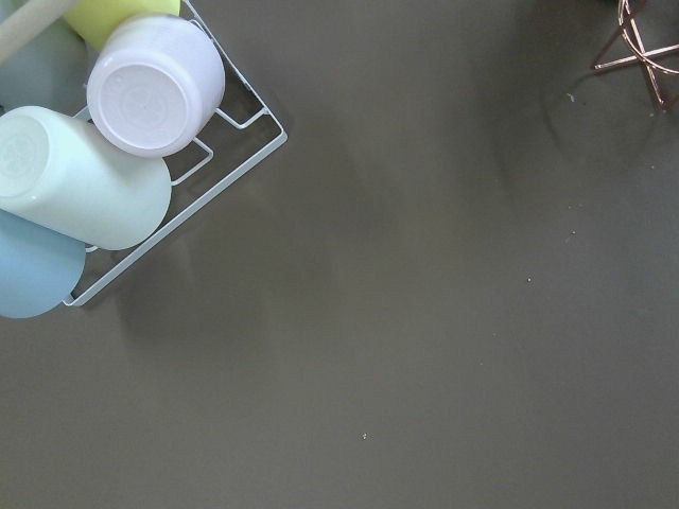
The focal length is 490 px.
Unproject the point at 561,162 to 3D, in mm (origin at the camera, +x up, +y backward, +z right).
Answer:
(73, -382, 172)

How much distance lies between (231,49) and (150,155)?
0.638ft

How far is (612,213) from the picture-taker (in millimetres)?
373

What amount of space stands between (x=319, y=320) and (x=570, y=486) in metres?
0.220

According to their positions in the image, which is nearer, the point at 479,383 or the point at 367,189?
the point at 479,383

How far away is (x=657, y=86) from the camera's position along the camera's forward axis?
1.245ft

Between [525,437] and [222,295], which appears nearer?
[525,437]

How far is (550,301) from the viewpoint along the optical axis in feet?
1.219

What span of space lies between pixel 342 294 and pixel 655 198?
248 mm

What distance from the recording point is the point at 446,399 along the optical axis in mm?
374

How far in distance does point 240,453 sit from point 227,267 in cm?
14.7

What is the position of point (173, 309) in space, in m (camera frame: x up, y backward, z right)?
(-0.042, -0.404, -0.136)

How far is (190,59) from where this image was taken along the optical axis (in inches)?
10.58

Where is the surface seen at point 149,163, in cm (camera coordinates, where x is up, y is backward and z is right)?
(5.6, -29.7, -11.5)

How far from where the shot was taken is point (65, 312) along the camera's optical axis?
414mm

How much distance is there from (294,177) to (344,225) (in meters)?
0.058

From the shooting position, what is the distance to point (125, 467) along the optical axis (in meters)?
0.395

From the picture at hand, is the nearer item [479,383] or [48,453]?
[479,383]

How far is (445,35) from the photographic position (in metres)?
0.403

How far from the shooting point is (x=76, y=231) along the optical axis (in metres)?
0.285

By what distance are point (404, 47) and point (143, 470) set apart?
402mm
